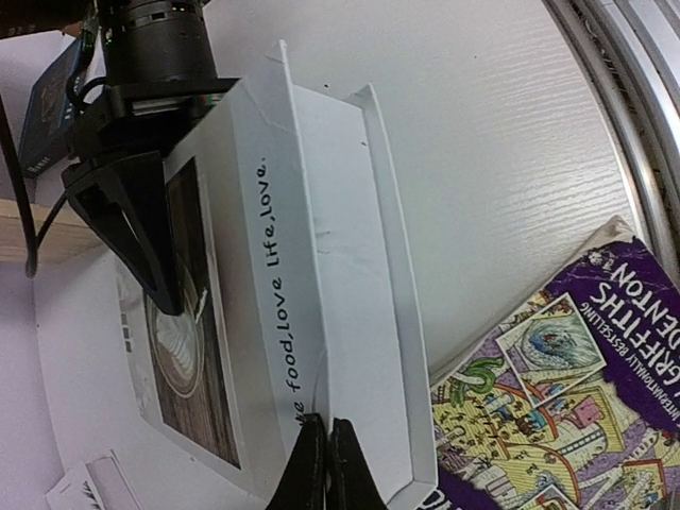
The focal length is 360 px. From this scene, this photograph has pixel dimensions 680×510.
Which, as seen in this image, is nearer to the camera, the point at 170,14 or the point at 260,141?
the point at 260,141

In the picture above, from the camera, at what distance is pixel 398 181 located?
19.8 centimetres

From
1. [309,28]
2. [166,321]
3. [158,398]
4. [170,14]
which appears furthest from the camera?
[309,28]

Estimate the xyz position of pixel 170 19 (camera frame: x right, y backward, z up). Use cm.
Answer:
(-7.2, -13.0, 10.4)

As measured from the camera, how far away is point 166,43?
5.13 inches

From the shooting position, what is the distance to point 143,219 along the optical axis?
12.4 cm

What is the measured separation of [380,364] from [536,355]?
7.3 cm

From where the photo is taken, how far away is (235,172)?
4.53 inches

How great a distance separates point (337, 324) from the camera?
0.11 meters

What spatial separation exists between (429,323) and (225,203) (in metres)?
0.12

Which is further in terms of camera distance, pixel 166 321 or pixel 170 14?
pixel 166 321

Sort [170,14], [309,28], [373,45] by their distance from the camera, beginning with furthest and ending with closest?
[309,28] > [373,45] > [170,14]

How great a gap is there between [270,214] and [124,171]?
0.06 meters

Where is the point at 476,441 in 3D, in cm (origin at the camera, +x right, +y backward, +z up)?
(6.9, -14.5, -9.1)

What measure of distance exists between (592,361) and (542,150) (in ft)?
0.36

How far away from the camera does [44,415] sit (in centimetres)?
41.8

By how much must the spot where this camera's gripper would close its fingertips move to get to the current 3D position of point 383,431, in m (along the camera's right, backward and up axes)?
(0.020, -0.028, -0.014)

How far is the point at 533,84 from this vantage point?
0.17 m

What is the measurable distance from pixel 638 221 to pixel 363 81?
7.11 inches

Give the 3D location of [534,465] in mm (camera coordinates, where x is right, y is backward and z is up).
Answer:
(96, -130, -101)

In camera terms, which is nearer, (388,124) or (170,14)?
(170,14)

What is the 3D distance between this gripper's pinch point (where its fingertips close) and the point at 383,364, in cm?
3.9

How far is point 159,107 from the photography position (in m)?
0.13

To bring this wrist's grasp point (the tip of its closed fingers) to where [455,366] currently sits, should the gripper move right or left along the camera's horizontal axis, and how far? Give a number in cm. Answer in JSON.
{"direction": "right", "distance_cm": 5.9}

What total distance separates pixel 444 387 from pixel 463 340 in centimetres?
3.1

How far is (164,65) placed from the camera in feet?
0.43

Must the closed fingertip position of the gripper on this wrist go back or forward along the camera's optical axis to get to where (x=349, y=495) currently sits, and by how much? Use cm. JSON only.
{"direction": "back", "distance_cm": 3.5}
